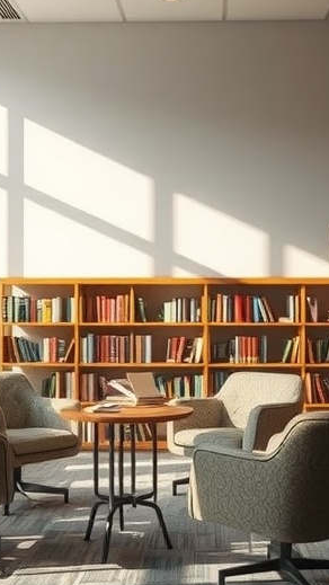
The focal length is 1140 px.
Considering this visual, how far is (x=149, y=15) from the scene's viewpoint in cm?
1027

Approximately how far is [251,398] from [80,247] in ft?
10.1

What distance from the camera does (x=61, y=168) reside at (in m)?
10.6

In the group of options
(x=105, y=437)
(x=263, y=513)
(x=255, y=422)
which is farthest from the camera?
(x=105, y=437)

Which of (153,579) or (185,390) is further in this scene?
(185,390)

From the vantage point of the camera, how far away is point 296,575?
18.3 ft

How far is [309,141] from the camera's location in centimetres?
1054

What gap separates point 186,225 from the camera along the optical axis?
416 inches

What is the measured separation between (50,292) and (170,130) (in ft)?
6.15

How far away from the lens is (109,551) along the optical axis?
21.2 ft

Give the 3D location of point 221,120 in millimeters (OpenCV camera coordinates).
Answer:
(529, -1596, 10548)

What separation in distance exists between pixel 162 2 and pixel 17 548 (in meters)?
5.19

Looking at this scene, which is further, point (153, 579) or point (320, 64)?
point (320, 64)

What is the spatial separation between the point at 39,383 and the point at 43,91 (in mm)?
2696

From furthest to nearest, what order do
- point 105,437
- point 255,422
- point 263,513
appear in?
point 105,437 → point 255,422 → point 263,513

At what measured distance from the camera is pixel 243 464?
216 inches

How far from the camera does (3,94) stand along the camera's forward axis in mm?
10553

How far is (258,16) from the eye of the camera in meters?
10.3

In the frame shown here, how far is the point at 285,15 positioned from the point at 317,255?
2215 millimetres

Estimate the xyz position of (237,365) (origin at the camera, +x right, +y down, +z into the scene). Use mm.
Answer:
(636, 637, 10176)

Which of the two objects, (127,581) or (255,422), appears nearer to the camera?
(127,581)

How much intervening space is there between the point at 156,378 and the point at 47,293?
1.29 metres

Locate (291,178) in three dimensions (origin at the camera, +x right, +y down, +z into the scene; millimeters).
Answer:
(1169, -1050, 10559)
